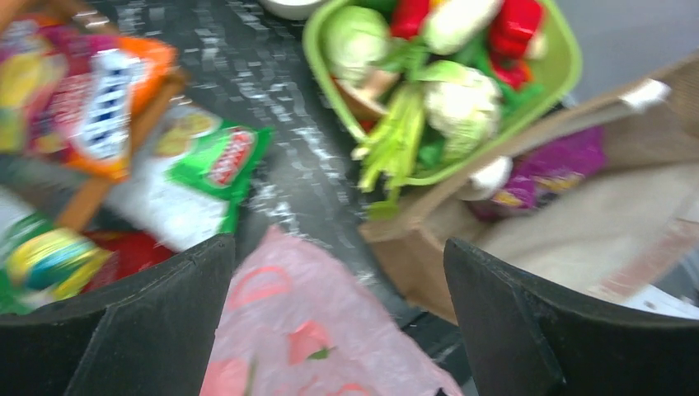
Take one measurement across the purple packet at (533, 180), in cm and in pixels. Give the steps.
True size ≈ 18.3 cm
Endpoints: (478, 217), (602, 136)
Size in the image = √((602 − 478)² + (217 − 136)²) = 148 px
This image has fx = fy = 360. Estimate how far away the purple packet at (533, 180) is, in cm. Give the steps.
Depth = focal length × true size / size in the image = 360 × 18.3 / 148 = 44.5 cm
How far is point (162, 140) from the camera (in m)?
0.383
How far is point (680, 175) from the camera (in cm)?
39.1
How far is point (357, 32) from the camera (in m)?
0.447
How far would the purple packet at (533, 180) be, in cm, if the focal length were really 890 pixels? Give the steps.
Depth = focal length × true size / size in the image = 890 × 18.3 / 148 = 110.0 cm
